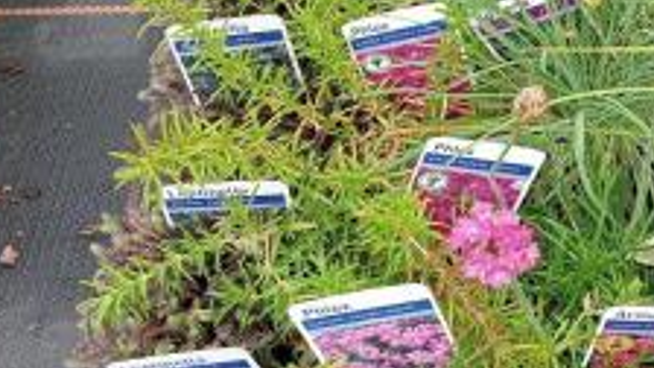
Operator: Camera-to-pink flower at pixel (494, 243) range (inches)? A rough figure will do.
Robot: 30
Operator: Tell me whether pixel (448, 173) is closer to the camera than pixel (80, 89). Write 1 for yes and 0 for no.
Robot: 1
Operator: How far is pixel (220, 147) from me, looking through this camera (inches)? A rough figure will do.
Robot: 33
